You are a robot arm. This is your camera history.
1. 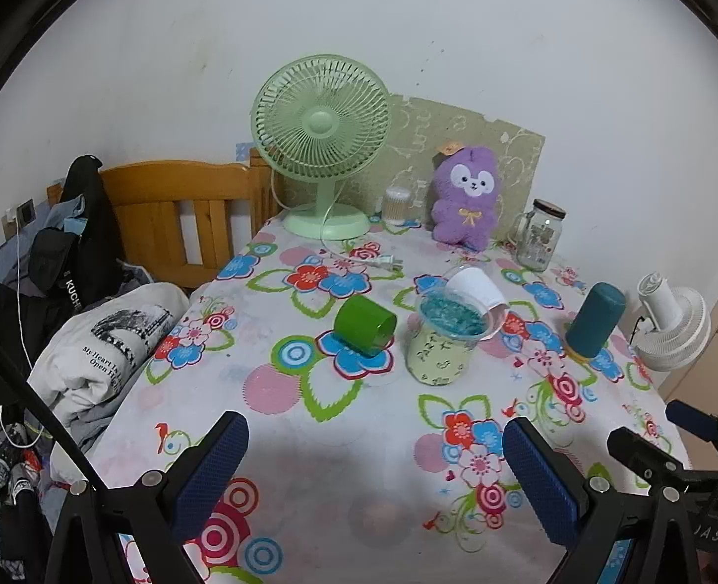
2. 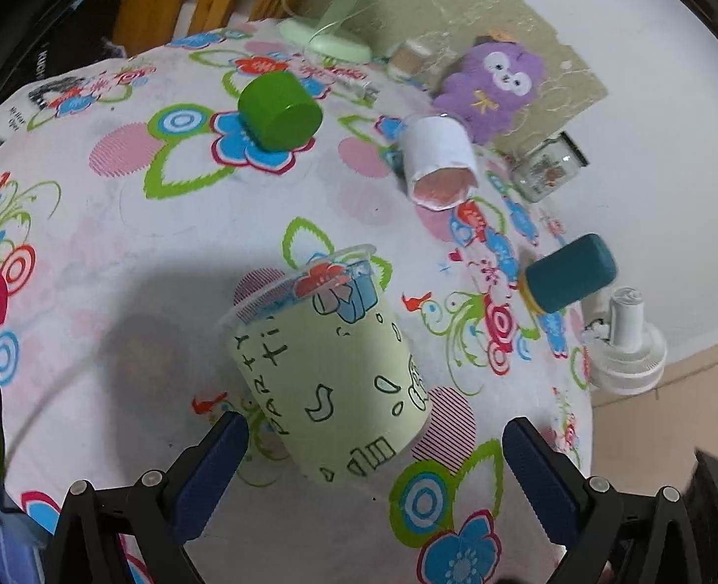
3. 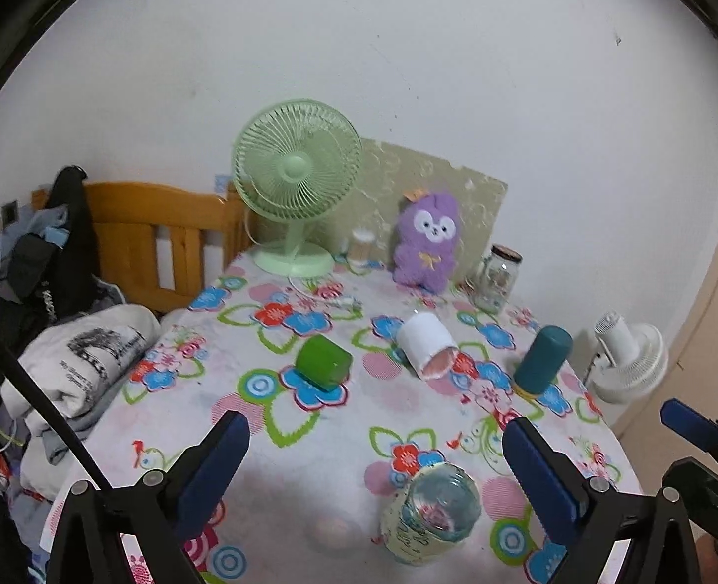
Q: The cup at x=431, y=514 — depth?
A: 0.153 m
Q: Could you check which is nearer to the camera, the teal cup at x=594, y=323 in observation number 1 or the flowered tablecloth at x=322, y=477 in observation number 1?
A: the flowered tablecloth
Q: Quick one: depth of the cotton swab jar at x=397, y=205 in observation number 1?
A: 0.622 m
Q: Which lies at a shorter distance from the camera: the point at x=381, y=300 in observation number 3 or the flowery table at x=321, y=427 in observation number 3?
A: the flowery table at x=321, y=427 in observation number 3
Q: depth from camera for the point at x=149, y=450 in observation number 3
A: 0.205 m
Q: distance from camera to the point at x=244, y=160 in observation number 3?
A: 0.444 m
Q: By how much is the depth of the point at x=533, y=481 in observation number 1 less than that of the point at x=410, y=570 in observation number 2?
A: 0.047 m
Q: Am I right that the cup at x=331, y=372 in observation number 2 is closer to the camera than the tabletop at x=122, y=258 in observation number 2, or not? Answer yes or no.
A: yes
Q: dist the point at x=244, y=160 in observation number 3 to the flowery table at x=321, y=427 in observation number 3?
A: 0.416 m
